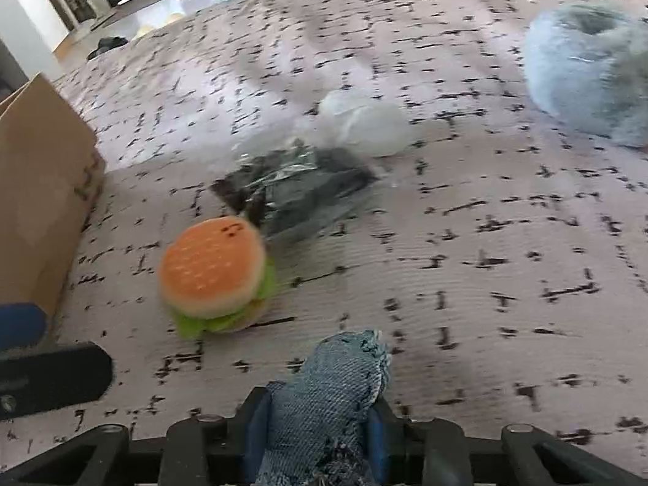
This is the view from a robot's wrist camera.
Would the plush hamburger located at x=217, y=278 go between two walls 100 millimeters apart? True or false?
true
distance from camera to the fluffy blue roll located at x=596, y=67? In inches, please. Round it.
7 inches
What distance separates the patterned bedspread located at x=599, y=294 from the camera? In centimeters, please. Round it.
16 centimeters
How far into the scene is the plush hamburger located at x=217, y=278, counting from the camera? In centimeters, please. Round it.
19 centimeters
